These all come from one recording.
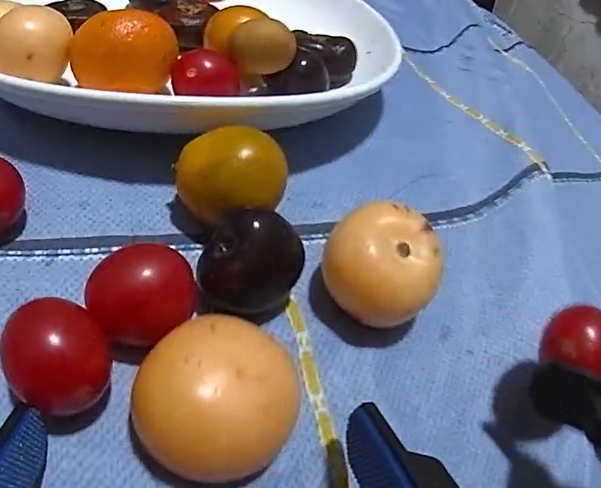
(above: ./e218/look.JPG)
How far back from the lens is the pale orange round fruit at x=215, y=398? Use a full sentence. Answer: The photo places the pale orange round fruit at x=215, y=398 at a depth of 9.9 cm.
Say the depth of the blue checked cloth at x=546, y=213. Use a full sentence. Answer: From where the picture was taken, the blue checked cloth at x=546, y=213 is about 21.3 cm away.
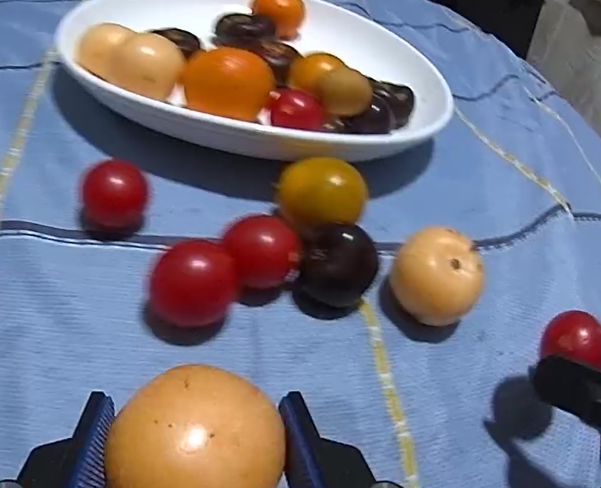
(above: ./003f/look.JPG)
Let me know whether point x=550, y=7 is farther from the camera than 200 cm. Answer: no
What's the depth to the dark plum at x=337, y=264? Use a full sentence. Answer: The range from the camera to the dark plum at x=337, y=264 is 17.3 cm.
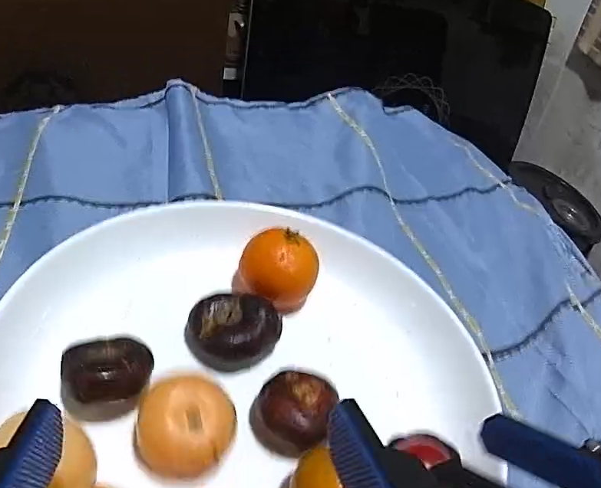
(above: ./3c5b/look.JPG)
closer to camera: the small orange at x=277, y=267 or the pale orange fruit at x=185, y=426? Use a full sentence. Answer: Between the small orange at x=277, y=267 and the pale orange fruit at x=185, y=426, the one that comes first in depth is the pale orange fruit.
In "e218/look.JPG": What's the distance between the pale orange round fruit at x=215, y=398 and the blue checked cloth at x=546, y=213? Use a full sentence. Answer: A string stretched from the pale orange round fruit at x=215, y=398 to the blue checked cloth at x=546, y=213 would measure 18.9 cm.
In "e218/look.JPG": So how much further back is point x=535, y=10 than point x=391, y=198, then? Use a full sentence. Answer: The camera's distance to point x=535, y=10 is greater than its distance to point x=391, y=198 by 115.5 cm.
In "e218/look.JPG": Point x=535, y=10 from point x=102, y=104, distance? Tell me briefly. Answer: Point x=535, y=10 and point x=102, y=104 sit about 170.9 cm from each other.
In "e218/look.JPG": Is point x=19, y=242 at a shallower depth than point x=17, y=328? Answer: no
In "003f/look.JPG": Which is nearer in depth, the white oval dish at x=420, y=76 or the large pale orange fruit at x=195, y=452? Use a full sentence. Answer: Looking at the white oval dish at x=420, y=76 and the large pale orange fruit at x=195, y=452, what sits nearer the lens is the large pale orange fruit.
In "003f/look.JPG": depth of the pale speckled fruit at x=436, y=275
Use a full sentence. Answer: The pale speckled fruit at x=436, y=275 appears at a camera distance of 18.0 cm.
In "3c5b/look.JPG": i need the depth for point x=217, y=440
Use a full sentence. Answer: As far as I can tell, point x=217, y=440 is 17.3 cm from the camera.
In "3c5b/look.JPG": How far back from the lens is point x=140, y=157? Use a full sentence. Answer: From where the picture was taken, point x=140, y=157 is about 36.8 cm away.
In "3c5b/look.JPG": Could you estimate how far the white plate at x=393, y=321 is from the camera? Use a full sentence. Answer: The depth at the white plate at x=393, y=321 is 27.6 cm.
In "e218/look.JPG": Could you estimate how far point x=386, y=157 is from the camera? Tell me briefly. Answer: The camera is separated from point x=386, y=157 by 22.8 cm.
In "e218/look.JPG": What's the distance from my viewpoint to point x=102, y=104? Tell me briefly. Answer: Along the camera's viewing axis, point x=102, y=104 is 15.0 cm out.
